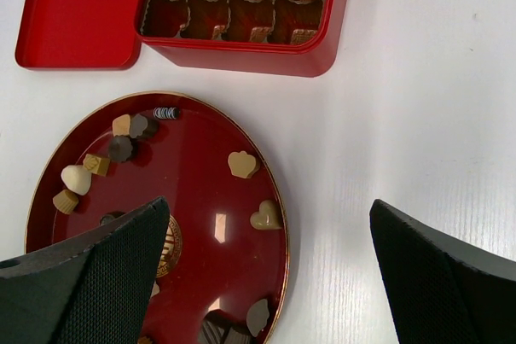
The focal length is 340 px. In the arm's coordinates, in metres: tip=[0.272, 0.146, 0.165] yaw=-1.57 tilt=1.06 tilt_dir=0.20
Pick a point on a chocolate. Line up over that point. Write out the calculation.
Chocolate: pixel (122, 148)
Going straight down, the gripper lands at: (329, 214)
Offset right in the picture ≈ -0.207 m
Offset up in the picture ≈ 0.067 m
Picture right, in the arm's axes = (cos(yaw), sin(yaw)) = (cos(-1.57), sin(-1.57)) = (0.001, -1.000)
Picture up, in the arm's axes = (-sin(yaw), cos(yaw)) = (1.000, 0.001)
Move = offset right × picture right + offset up × picture up = -0.207 × (0.001, -1.000) + 0.067 × (1.000, 0.001) = (0.067, 0.207) m
New position = tip + move = (0.272, 0.146) + (0.067, 0.207) = (0.339, 0.353) m
Length of the move = √(0.067² + 0.207²) = 0.218 m
Lined up to begin with (within 0.02 m)? 0.218 ≥ 0.02, so no
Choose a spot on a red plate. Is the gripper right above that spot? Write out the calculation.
Red plate: pixel (232, 265)
Going straight down, the gripper lands at: (329, 214)
Offset right in the picture ≈ -0.090 m
Offset up in the picture ≈ -0.047 m
Picture right, in the arm's axes = (cos(yaw), sin(yaw)) = (cos(-1.57), sin(-1.57)) = (0.001, -1.000)
Picture up, in the arm's axes = (-sin(yaw), cos(yaw)) = (1.000, 0.001)
Move = offset right × picture right + offset up × picture up = -0.090 × (0.001, -1.000) + (-0.047) × (1.000, 0.001) = (-0.047, 0.090) m
New position = tip + move = (0.272, 0.146) + (-0.047, 0.090) = (0.225, 0.236) m
Length of the move = √((-0.047)² + 0.090²) = 0.102 m
Lined up (within 0.02 m)? 0.102 ≥ 0.02, so no
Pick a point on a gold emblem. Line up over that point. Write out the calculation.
Gold emblem: pixel (171, 253)
Going straight down, the gripper lands at: (329, 214)
Offset right in the picture ≈ -0.156 m
Offset up in the picture ≈ -0.038 m
Picture right, in the arm's axes = (cos(yaw), sin(yaw)) = (cos(-1.57), sin(-1.57)) = (0.001, -1.000)
Picture up, in the arm's axes = (-sin(yaw), cos(yaw)) = (1.000, 0.001)
Move = offset right × picture right + offset up × picture up = -0.156 × (0.001, -1.000) + (-0.038) × (1.000, 0.001) = (-0.038, 0.156) m
New position = tip + move = (0.272, 0.146) + (-0.038, 0.156) = (0.234, 0.302) m
Length of the move = √((-0.038)² + 0.156²) = 0.161 m
Lined up to begin with (within 0.02 m)? 0.161 ≥ 0.02, so no
